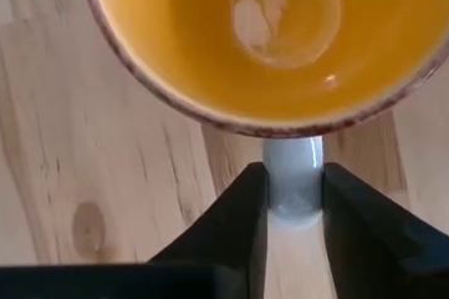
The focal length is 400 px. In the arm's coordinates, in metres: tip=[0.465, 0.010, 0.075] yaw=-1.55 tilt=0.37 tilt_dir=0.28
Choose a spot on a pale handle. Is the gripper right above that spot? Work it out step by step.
Pale handle: at (292, 176)
Going straight down, the gripper lands at: (299, 179)
Error right in the picture: about -0.002 m
Error up in the picture: about 0.003 m
Picture right, in the arm's axes = (cos(yaw), sin(yaw)) = (cos(-1.55), sin(-1.55)) = (0.021, -1.000)
Picture up, in the arm's axes = (-sin(yaw), cos(yaw)) = (1.000, 0.021)
Move = error right * picture right + error up * picture up = -0.002 * (0.021, -1.000) + 0.003 * (1.000, 0.021) = (0.003, 0.002) m
New position = tip + move = (0.465, 0.010) + (0.003, 0.002) = (0.468, 0.012) m
Distance to move = sqrt(0.003^2 + 0.002^2) = 0.004 m
Lined up (within 0.02 m)? 0.004 < 0.02, so yes
